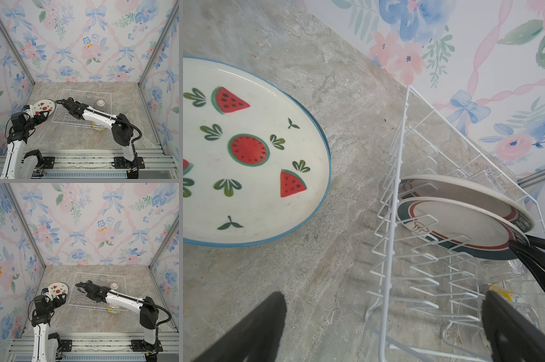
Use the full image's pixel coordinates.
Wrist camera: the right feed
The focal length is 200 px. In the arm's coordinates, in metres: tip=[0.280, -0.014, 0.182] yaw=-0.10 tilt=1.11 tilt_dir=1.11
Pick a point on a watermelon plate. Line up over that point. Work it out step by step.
Watermelon plate: at (208, 150)
Spot straight below the gripper: (287, 309)
Gap right in the image ≈ -0.111 m
Gap up in the image ≈ 0.131 m
Image right, in the arm's axes = (cos(yaw), sin(yaw)) = (cos(-0.10), sin(-0.10)) = (0.995, -0.100)
Image up, in the arm's axes = (-sin(yaw), cos(yaw)) = (0.100, 0.995)
Move = gap right · image right + gap up · image up = -0.111 · (0.995, -0.100) + 0.131 · (0.100, 0.995) = (-0.097, 0.141) m
New position = tip + move = (0.280, -0.014) + (-0.097, 0.141) = (0.183, 0.127) m
Length of the move = √((-0.097)² + 0.141²) = 0.171 m
Lined up before the move (within 0.02 m)? 0.171 ≥ 0.02, so no
